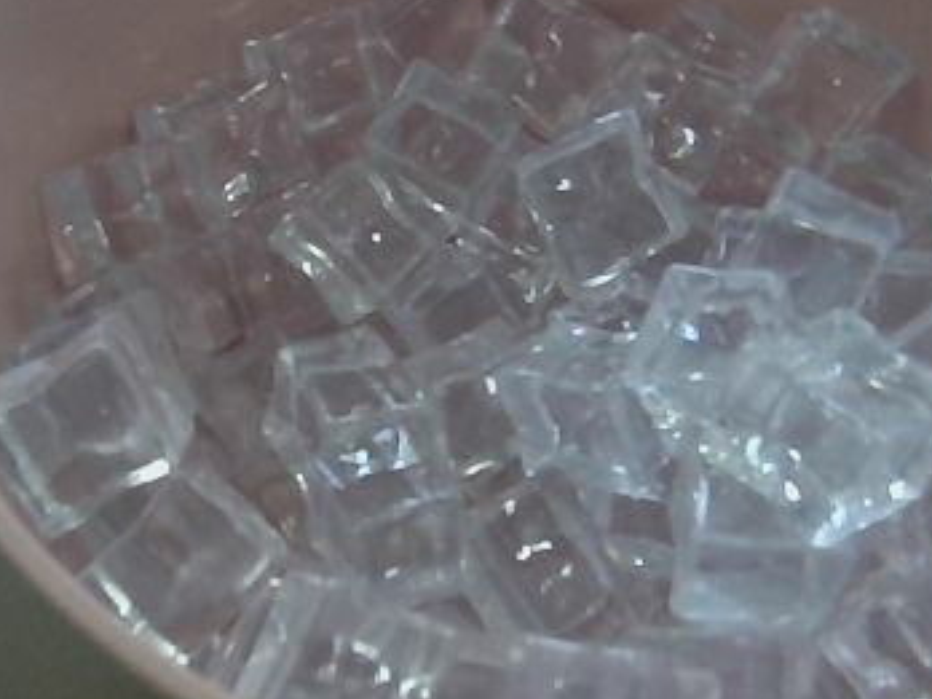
The breadth of the ice at (826, 79) is about 24 mm.
In camera coordinates, the ice at (826, 79) has a depth of 235 mm.
